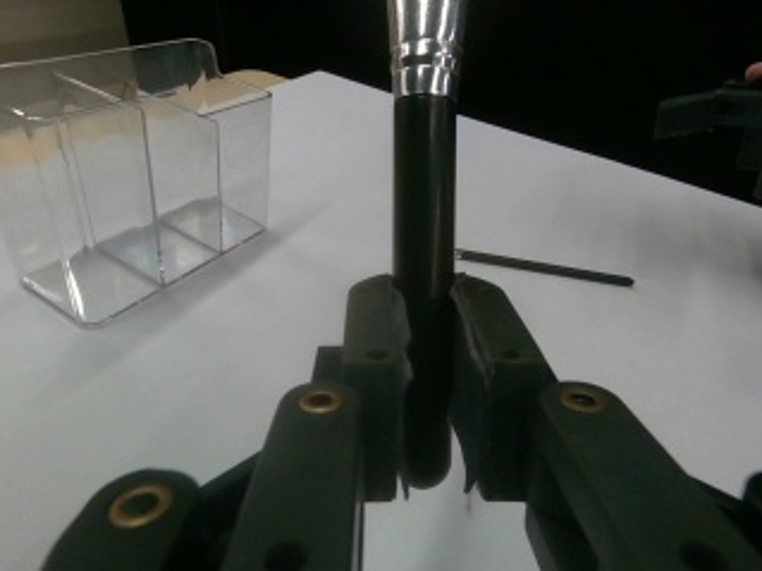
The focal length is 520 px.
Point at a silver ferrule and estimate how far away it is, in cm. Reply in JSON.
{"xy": [412, 60], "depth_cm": 8.3}
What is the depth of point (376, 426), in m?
0.068
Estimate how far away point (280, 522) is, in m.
0.044
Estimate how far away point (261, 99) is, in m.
0.265
